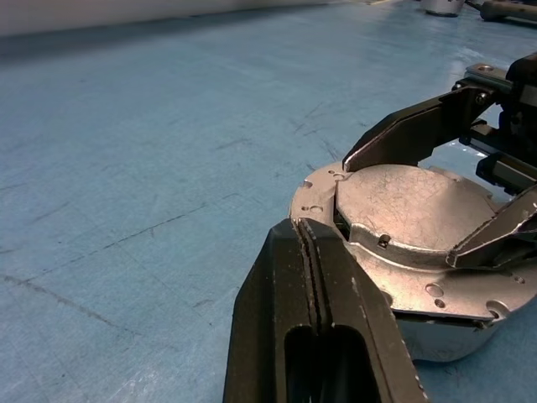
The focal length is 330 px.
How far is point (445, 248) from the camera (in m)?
0.11
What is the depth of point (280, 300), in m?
0.06
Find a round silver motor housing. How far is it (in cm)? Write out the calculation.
Position in the image: (399, 216)
Endpoints: (360, 170), (497, 328)
Size in pixels = √((497 − 360)² + (328 − 170)²) = 209 px
Real size ≈ 7.6 cm
Depth = focal length × real size / size in pixels = 330 × 7.6 / 209 = 12.0 cm
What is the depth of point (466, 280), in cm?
11.0
